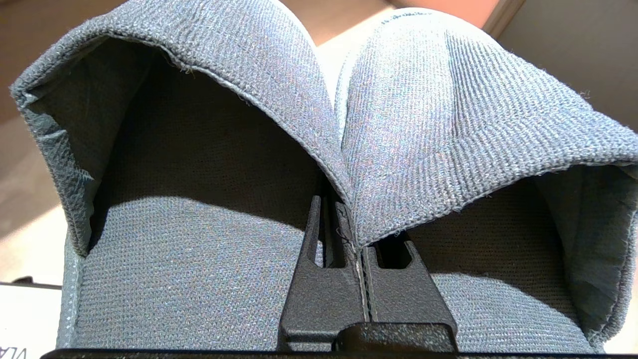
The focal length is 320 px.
(1) Estimate how far from the lens the spot at (44,222) is.
A) 0.652 metres B) 1.240 metres C) 0.343 metres D) 2.358 metres
Solution: A)
(2) From this vantage point, how far off is the spot at (59,239)?
A) 1.245 metres B) 0.642 metres
Solution: B)
(3) Would the spot at (60,228) be more than 0.4 metres from the camera in this shot?
A) Yes B) No
Solution: A)
(4) What's the z-distance of the spot at (328,32) from the camera?
A) 2.159 metres B) 0.973 metres C) 1.449 metres
Solution: B)
(5) Please report the distance between the lens and the spot at (26,216).
A) 0.466 metres B) 0.653 metres
Solution: B)
(6) Let me know the depth of the spot at (6,318).
A) 1.382 metres B) 0.370 metres C) 0.715 metres
Solution: B)
